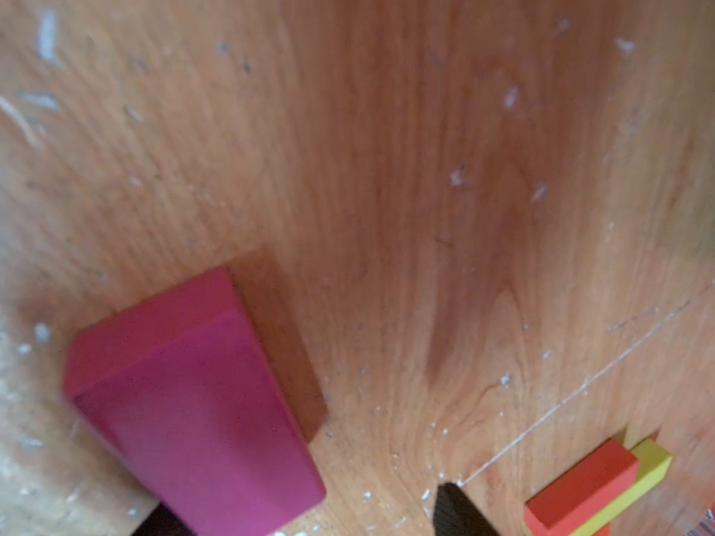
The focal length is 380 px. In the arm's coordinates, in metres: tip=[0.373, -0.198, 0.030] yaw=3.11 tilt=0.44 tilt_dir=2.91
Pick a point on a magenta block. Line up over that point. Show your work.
Magenta block: at (196, 406)
Spot straight below the gripper: (309, 501)
Offset right in the image ≈ -0.021 m
Offset up in the image ≈ 0.042 m
Image right, in the arm's axes = (cos(yaw), sin(yaw)) = (cos(3.11), sin(3.11)) = (-1.000, 0.032)
Image up, in the arm's axes = (-sin(yaw), cos(yaw)) = (-0.032, -1.000)
Move = offset right * image right + offset up * image up = -0.021 * (-1.000, 0.032) + 0.042 * (-0.032, -1.000) = (0.020, -0.043) m
New position = tip + move = (0.373, -0.198) + (0.020, -0.043) = (0.393, -0.241) m
Distance to move = sqrt(0.020^2 + (-0.043)^2) = 0.047 m
Lined up to begin with (within 0.02 m)? 0.047 >= 0.02, so no
